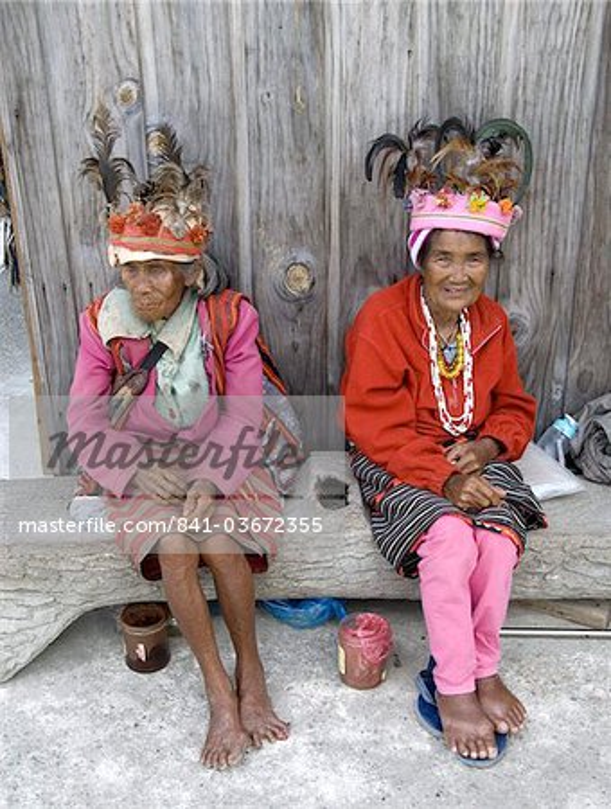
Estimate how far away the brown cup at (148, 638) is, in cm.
279.3
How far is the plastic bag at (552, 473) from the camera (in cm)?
299.8
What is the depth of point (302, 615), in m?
3.01
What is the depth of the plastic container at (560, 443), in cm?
329.9
